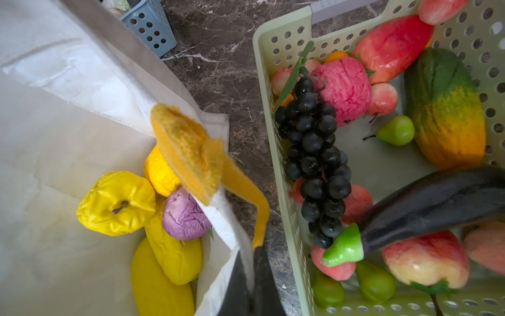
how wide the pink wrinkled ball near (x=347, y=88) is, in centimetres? 4.9 cm, roughly.
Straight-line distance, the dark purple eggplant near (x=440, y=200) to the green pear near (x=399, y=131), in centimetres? Looks like 7.5 cm.
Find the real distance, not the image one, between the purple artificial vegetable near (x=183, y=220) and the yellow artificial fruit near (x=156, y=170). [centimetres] I get 6.5 cm.
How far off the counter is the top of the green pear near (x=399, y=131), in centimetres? It reaches 3.3 cm.
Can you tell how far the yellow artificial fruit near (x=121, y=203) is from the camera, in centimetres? I'd estimate 18.2 cm.
